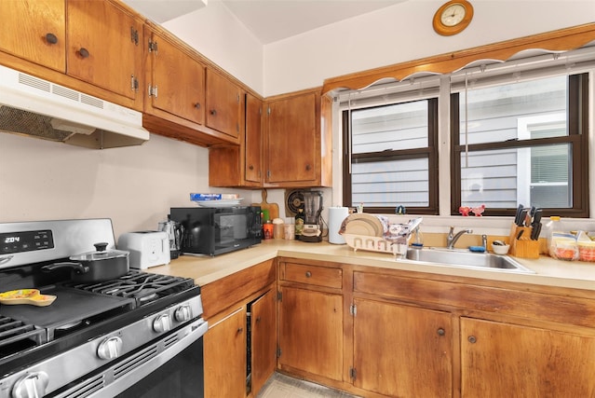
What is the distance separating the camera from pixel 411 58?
1.94 meters

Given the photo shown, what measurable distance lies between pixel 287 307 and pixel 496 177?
5.92 ft

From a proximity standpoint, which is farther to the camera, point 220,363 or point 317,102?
point 317,102

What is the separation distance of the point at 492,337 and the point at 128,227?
6.66ft

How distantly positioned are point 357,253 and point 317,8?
73.9 inches

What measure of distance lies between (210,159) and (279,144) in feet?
1.93

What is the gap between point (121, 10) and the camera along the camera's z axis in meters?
1.22

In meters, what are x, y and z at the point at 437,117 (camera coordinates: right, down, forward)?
(1.13, -0.65, 2.14)

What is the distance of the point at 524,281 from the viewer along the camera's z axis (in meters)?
1.24

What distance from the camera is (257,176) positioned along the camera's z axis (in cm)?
227

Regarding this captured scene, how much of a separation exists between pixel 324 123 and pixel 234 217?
111cm

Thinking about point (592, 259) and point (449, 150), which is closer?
point (592, 259)

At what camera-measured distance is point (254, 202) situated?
105 inches

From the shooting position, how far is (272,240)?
2312 mm

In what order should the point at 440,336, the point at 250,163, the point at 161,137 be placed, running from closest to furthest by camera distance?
1. the point at 440,336
2. the point at 161,137
3. the point at 250,163

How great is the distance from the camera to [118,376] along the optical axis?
80 cm

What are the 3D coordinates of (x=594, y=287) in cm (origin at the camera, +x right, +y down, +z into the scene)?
(127, 38, 114)

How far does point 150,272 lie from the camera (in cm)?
125

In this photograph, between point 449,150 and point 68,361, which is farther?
point 449,150

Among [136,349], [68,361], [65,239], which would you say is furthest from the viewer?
[65,239]

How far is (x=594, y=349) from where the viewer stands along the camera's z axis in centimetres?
116

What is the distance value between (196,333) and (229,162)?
1316 mm

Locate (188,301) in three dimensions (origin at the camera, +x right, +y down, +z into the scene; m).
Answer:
(-0.45, 0.42, 1.08)
